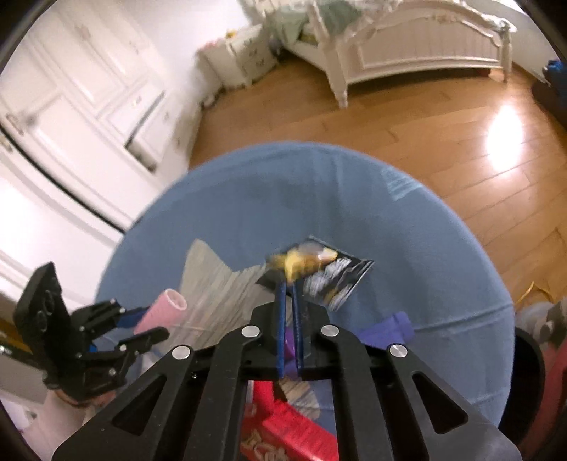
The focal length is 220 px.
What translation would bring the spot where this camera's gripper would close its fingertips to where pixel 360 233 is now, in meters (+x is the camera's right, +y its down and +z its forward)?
(0.066, -0.039, 0.056)

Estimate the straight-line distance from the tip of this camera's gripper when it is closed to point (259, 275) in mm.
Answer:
82

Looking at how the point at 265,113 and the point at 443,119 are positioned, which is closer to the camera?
the point at 443,119

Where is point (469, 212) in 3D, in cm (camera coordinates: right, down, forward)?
(73.6, -9.5, 64.2)

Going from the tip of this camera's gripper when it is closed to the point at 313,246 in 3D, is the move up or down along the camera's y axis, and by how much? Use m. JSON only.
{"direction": "up", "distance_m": 0.027}

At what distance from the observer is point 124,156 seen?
32.88 inches

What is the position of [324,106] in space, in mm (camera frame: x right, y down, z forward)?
(261, -853, 1252)

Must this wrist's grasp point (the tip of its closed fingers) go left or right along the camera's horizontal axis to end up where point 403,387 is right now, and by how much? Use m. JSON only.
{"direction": "right", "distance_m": 0.036}

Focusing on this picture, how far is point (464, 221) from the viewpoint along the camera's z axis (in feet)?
2.102

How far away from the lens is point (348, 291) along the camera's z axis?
170 mm

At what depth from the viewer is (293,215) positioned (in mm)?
221

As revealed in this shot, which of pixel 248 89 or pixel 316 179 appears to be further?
pixel 248 89

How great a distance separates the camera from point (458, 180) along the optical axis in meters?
0.713

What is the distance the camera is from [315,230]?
0.205 m

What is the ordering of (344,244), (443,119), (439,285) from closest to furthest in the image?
(439,285), (344,244), (443,119)

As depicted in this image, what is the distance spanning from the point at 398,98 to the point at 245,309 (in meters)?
1.503

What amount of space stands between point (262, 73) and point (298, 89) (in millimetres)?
872

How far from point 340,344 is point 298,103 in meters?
1.649

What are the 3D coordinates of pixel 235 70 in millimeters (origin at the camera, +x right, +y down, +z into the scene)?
(-517, -1751, 1789)

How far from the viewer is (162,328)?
7.11 inches

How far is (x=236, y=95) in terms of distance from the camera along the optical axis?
1916 mm

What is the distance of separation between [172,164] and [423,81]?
1.901m

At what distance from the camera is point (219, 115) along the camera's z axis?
1789 millimetres

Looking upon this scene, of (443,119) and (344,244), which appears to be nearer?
(344,244)

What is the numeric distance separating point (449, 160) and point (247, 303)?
42.08 inches

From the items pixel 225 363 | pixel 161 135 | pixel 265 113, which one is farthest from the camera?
pixel 265 113

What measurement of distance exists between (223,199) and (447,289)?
263 mm
